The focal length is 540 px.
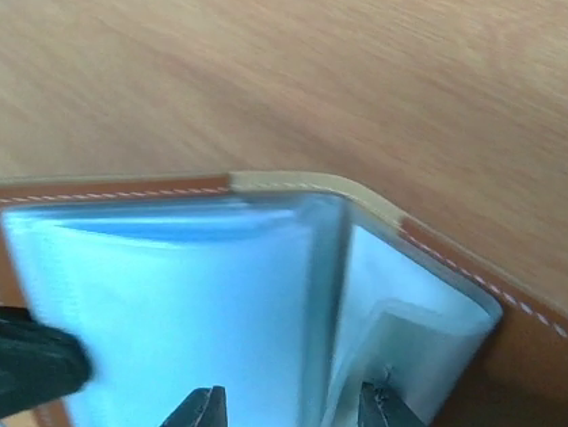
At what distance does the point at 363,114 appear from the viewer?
11.19 inches

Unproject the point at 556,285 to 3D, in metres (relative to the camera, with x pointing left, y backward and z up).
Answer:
(-0.119, -0.229, -0.031)

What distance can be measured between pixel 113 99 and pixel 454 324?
0.316 metres

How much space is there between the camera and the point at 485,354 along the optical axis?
94 millimetres

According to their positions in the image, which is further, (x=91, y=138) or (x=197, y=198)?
(x=91, y=138)

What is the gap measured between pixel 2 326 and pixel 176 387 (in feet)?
0.136

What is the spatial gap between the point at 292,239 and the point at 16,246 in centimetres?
5.6

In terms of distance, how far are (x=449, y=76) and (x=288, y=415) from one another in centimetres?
20.2

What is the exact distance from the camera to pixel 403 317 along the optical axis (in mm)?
90

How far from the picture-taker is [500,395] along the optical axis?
0.312 ft

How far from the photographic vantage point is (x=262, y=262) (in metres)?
0.106

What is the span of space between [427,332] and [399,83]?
21.5 centimetres

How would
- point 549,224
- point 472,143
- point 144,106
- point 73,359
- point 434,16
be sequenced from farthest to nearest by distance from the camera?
point 144,106
point 434,16
point 472,143
point 549,224
point 73,359

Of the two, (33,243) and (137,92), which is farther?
(137,92)

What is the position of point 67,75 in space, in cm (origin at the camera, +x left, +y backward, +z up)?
(15.3, -37.8, 9.7)

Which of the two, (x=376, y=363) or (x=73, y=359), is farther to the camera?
(x=73, y=359)

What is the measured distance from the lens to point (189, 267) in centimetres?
10.6

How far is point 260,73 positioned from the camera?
0.316 m

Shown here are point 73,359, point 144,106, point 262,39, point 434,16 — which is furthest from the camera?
point 144,106

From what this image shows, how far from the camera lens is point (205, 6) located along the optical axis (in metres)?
0.345

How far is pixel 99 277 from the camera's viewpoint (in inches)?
4.35

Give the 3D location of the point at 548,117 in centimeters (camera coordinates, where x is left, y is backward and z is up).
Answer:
(-12.4, -24.8, 4.5)
